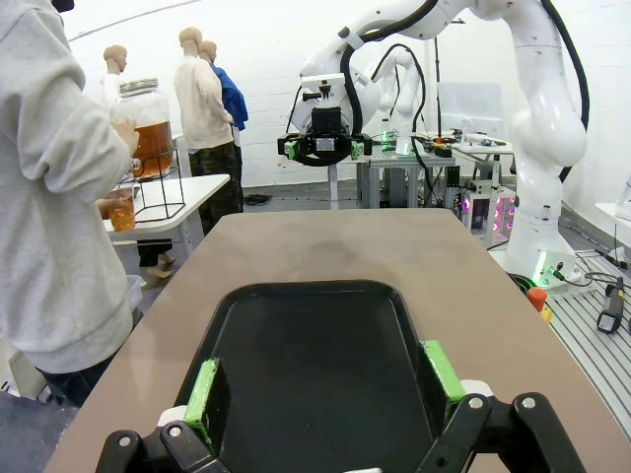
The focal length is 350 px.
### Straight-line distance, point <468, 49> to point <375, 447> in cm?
around 450.3 cm

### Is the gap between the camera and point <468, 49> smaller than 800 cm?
yes

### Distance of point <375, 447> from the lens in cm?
around 29.9 cm

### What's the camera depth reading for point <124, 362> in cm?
around 40.3 cm

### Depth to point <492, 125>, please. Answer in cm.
around 212.1 cm

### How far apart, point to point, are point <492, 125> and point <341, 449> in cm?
around 239.5 cm

